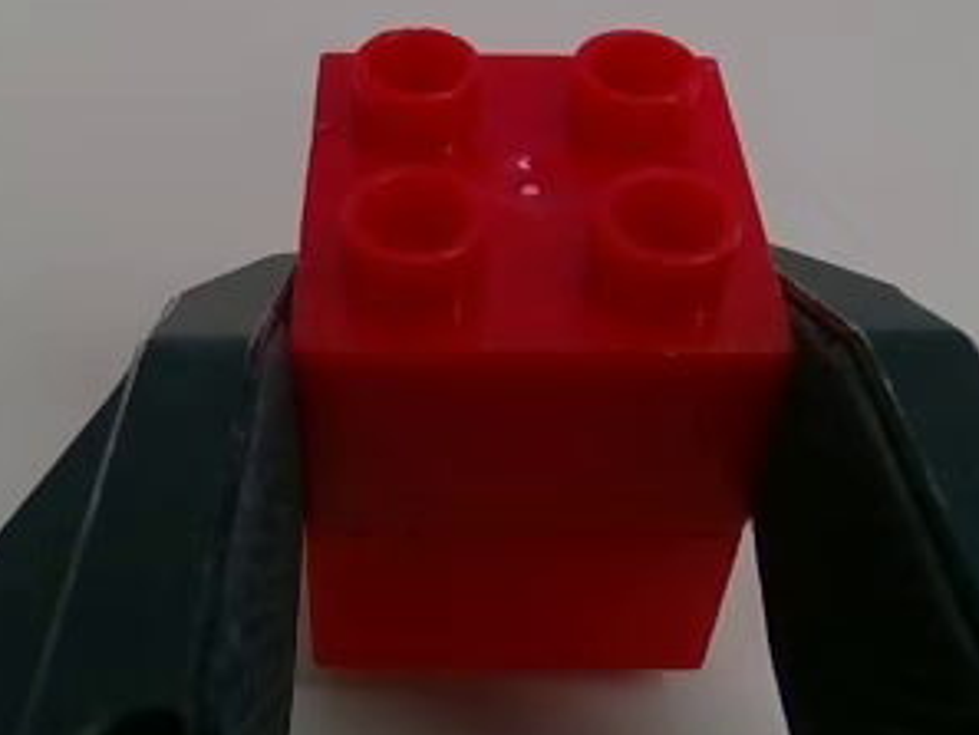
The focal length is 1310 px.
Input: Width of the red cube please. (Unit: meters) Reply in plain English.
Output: 0.029m
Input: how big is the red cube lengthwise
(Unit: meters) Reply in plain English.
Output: It's about 0.046m long.
